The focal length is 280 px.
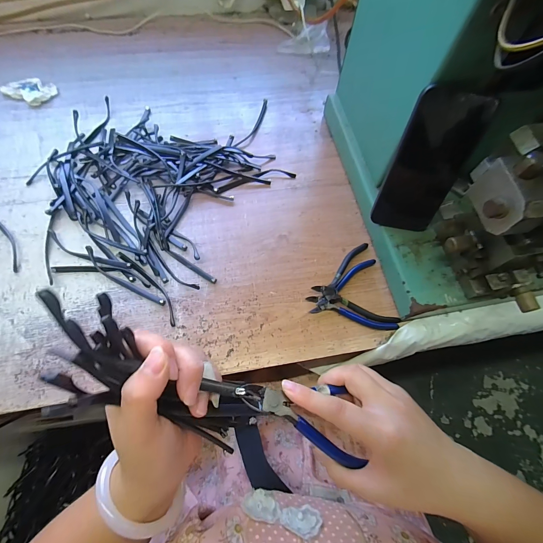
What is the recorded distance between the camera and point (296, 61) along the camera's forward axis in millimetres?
622

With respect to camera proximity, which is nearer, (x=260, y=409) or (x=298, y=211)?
(x=260, y=409)

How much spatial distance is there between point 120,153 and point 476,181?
512 millimetres

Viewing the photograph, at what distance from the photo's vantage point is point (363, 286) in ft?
1.36

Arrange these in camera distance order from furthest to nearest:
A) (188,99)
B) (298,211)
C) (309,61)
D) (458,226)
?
(309,61)
(188,99)
(298,211)
(458,226)

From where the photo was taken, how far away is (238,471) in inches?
13.08

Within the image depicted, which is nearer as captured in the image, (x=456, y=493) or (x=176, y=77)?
(x=456, y=493)

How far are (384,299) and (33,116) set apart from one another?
27.31 inches

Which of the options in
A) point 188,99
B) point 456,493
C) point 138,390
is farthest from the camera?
point 188,99

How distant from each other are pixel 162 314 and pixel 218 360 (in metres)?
0.10

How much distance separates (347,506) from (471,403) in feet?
3.64

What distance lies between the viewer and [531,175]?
0.833 ft

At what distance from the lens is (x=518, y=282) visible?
1.106 ft

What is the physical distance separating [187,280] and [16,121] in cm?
45.6

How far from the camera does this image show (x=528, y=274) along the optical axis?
0.35 meters

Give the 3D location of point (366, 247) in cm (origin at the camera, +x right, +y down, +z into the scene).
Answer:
(14.8, -3.7, 44.0)

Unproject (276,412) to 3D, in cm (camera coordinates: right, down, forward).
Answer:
(0.4, 10.3, 20.6)

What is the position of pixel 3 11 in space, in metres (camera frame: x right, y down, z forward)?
(-0.568, -0.550, 0.618)

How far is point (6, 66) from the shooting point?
57.0 centimetres

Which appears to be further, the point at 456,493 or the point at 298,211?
the point at 298,211

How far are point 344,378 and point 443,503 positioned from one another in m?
0.10

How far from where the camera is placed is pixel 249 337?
37.7 cm

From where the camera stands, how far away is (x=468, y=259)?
352 mm
